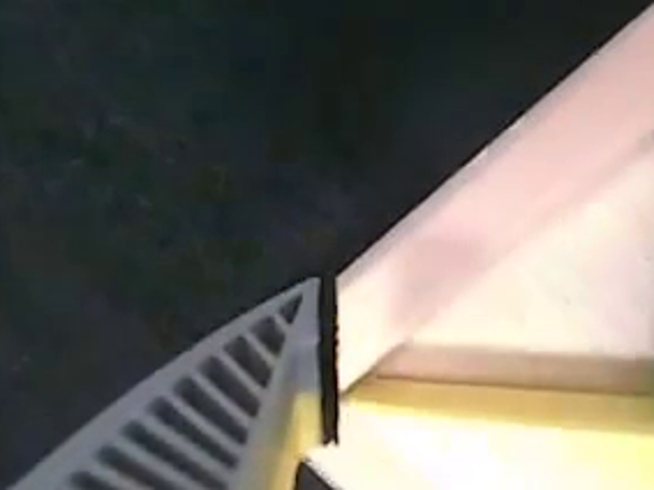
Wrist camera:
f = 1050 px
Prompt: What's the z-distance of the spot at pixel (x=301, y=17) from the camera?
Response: The spot at pixel (x=301, y=17) sits about 4.9 in away.

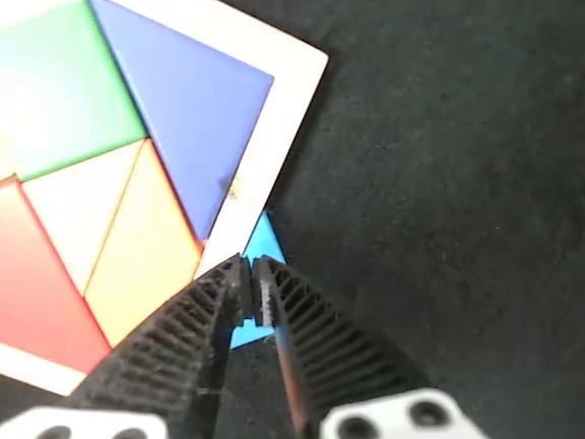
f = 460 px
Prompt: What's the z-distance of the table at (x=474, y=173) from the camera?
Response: The table at (x=474, y=173) sits about 5.3 in away.

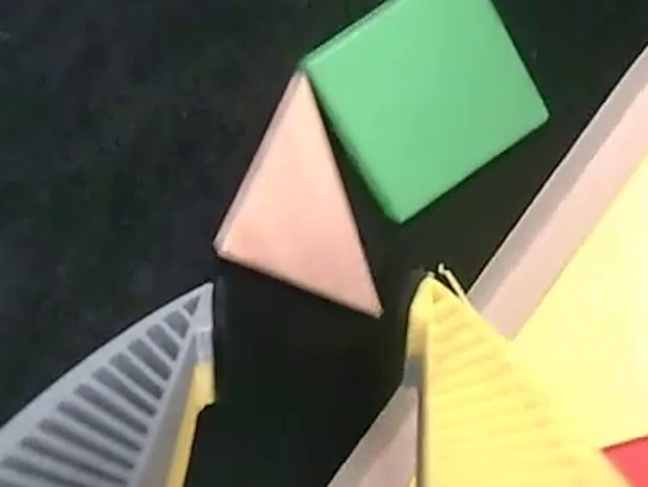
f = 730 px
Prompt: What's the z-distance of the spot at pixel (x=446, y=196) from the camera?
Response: The spot at pixel (x=446, y=196) sits about 6.0 in away.

